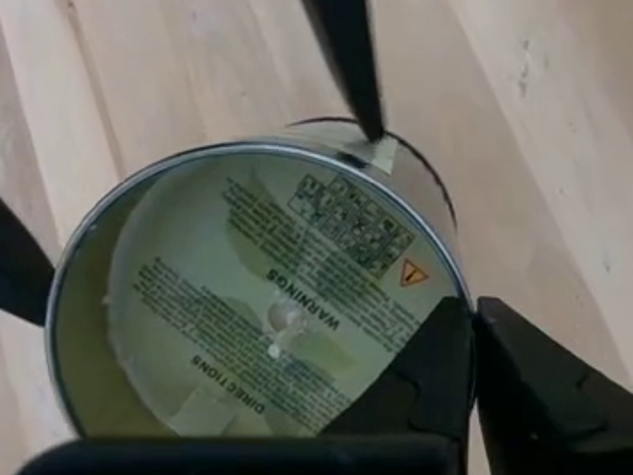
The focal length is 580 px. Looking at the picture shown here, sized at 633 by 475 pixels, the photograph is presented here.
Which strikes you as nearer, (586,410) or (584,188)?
(586,410)

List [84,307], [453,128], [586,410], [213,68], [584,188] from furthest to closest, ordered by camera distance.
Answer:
[213,68]
[453,128]
[584,188]
[84,307]
[586,410]

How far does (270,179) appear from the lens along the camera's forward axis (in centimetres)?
13.1

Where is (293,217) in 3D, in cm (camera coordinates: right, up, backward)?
(-0.5, 0.5, -13.1)

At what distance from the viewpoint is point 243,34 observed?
0.307 meters

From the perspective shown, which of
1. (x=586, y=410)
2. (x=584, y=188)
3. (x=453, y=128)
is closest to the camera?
(x=586, y=410)

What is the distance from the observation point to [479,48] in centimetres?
26.6

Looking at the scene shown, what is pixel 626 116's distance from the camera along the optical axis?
239 millimetres

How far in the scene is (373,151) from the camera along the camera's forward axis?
0.126m

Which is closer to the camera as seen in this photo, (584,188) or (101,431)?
(101,431)

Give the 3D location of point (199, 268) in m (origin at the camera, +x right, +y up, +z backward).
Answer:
(-0.026, -0.007, -0.136)

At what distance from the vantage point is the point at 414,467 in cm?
3.4

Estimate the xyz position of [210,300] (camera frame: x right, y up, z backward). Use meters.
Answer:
(-0.023, -0.014, -0.137)

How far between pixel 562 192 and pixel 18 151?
11.38 inches

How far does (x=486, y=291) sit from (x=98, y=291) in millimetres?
168

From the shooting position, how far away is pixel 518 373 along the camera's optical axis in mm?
70

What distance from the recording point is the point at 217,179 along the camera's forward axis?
13.3 cm

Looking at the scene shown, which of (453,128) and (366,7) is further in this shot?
(453,128)

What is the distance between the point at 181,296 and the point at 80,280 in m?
0.021

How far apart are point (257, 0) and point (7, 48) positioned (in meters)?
0.152

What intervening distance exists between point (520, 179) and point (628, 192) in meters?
0.048

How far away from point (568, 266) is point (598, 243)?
0.055 ft

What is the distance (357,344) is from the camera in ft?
0.423
